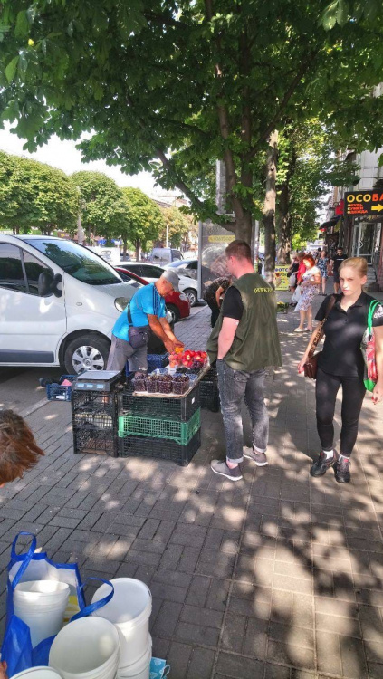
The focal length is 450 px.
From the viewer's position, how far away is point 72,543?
3.33m

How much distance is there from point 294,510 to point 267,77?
6040 millimetres

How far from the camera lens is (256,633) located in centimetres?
256

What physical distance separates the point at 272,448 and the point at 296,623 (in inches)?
89.4

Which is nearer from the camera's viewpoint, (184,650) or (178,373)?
(184,650)

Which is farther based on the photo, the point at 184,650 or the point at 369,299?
the point at 369,299

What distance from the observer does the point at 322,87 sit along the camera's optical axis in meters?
5.05

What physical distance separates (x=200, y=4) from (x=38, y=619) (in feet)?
25.0

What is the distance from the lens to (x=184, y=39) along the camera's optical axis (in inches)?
236

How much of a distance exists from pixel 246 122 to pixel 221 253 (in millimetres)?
5081

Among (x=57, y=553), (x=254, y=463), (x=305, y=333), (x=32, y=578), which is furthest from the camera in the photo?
(x=305, y=333)

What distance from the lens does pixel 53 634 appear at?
211cm

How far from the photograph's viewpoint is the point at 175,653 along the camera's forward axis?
2449 millimetres

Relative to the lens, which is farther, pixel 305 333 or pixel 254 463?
pixel 305 333

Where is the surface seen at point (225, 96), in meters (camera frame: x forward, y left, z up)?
(6.01, -0.46, 3.25)

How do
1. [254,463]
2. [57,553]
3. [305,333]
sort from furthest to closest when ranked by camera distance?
1. [305,333]
2. [254,463]
3. [57,553]

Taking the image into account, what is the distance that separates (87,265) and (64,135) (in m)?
1.98

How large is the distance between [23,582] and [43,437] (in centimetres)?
311

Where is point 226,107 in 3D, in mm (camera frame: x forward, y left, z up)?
(6203, -487, 3200)

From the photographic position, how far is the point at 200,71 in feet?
20.1

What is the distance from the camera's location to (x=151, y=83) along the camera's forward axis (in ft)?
19.7

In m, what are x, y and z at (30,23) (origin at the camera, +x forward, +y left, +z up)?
(3.61, 1.29, 2.53)

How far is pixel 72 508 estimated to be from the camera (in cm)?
378
